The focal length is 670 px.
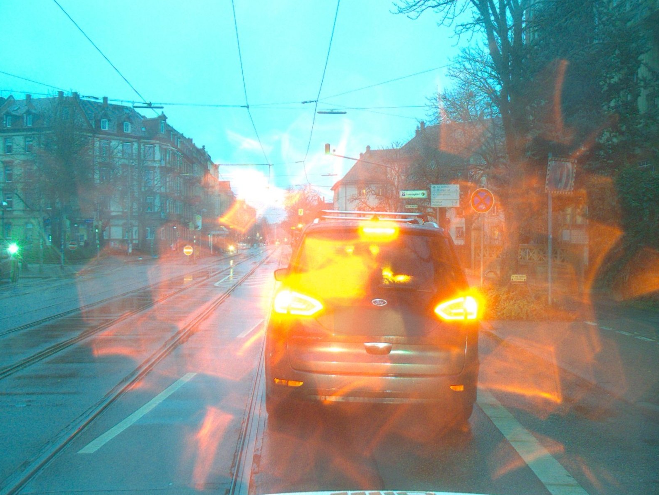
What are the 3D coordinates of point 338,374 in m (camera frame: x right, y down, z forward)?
(0.07, 0.92, 5.13)

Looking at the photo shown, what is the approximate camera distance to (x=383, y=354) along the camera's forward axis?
5.11 m

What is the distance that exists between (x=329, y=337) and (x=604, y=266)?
1387 centimetres

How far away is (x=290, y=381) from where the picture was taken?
5262mm

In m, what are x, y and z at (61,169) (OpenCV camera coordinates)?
(-24.31, -6.69, 61.47)

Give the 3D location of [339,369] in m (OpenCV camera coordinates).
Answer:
(0.07, 0.88, 5.10)

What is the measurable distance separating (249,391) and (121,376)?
3.31 m

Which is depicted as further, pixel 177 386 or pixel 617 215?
pixel 617 215

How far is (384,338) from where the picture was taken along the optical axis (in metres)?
5.15

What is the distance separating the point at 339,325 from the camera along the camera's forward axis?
16.9ft

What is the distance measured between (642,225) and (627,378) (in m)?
9.01

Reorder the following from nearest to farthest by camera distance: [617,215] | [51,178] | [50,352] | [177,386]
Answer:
[177,386], [50,352], [617,215], [51,178]

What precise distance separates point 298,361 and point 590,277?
1712cm

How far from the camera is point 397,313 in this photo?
518 cm

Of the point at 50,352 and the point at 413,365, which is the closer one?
the point at 413,365

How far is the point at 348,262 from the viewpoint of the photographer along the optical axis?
5200mm

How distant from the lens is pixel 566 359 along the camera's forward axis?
9.45 m

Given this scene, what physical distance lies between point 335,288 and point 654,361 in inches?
232

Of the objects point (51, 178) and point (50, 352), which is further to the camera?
point (51, 178)

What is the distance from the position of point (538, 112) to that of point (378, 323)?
47.1ft

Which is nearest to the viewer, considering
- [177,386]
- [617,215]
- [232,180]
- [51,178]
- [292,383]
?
[292,383]

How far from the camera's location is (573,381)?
804 centimetres

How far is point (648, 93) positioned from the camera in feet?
76.9
